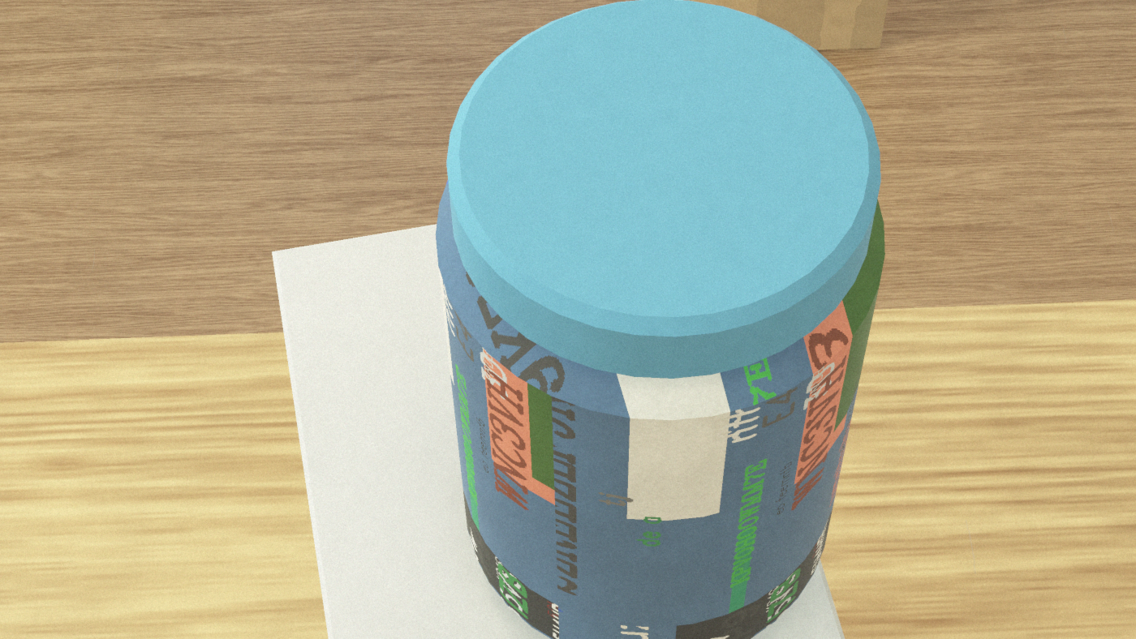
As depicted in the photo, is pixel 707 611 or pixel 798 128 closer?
pixel 798 128

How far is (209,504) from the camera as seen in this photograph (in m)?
0.721

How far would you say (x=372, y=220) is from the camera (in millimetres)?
1718

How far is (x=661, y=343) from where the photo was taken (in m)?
0.278

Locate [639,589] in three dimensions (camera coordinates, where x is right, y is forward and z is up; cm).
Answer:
(1.2, 33.6, -4.7)

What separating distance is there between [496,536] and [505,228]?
0.083 m

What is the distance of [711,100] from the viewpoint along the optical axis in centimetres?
29.9

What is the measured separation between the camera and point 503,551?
1.149 feet

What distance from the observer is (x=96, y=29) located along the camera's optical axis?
1851 millimetres

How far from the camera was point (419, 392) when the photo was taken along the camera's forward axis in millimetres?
403

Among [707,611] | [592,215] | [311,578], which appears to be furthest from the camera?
[311,578]

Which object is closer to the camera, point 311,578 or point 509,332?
point 509,332

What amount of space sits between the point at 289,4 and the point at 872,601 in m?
1.295

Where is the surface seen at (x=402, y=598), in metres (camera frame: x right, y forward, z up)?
(-0.032, 0.376, -0.054)

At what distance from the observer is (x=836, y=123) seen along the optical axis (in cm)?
29.6

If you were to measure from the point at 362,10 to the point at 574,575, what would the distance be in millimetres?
1574

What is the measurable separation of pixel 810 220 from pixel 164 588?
1.533 ft

